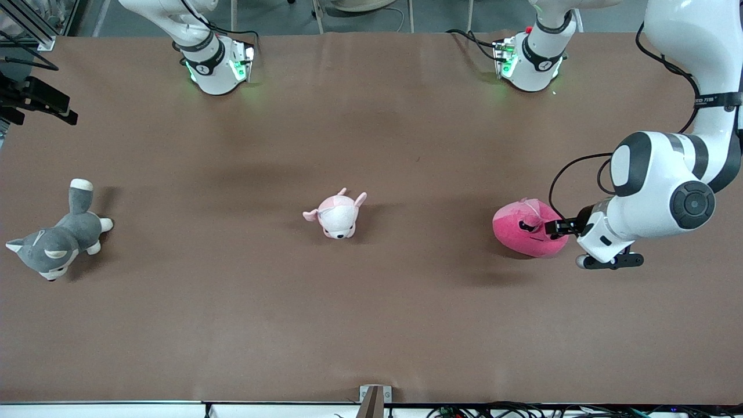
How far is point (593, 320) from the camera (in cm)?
101.5
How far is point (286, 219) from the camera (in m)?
1.136
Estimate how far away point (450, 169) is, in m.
1.185
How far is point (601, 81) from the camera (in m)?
1.286
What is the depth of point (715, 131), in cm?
61.1
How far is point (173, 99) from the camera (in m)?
1.283
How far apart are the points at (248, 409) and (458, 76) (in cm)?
118.4
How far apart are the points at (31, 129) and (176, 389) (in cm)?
99.0
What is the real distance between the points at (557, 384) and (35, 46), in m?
1.986
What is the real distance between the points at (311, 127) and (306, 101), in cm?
10.6
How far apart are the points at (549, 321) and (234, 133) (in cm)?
109.0
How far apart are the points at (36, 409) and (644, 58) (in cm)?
209.6
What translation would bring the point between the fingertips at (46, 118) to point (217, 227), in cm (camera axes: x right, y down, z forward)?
8.7, 20.4, 49.3
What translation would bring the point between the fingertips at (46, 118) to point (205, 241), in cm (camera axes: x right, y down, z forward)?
5.7, 24.6, 48.0
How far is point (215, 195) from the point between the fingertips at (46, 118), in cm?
54.2
